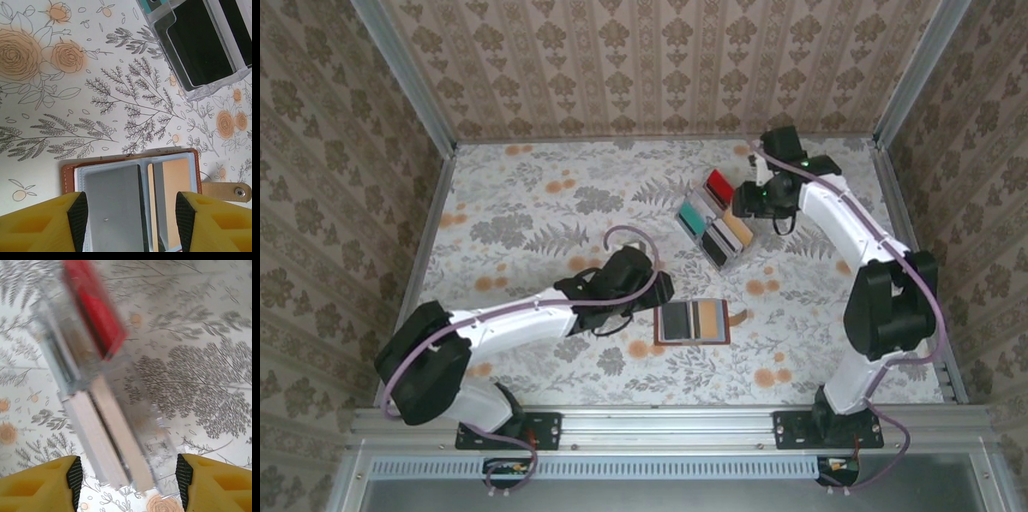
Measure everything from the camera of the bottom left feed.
Q1. The red card @ 94,307, left of the hand or right of it?
A1. left

Q2. Which way, up or down in its own camera frame, should the end effector shift to point directly at the red card @ 94,307?
A2. up

Q3. How much distance separates the camera from the red card @ 94,307? I need it in millimetres. A rough figure will do.
A3. 147

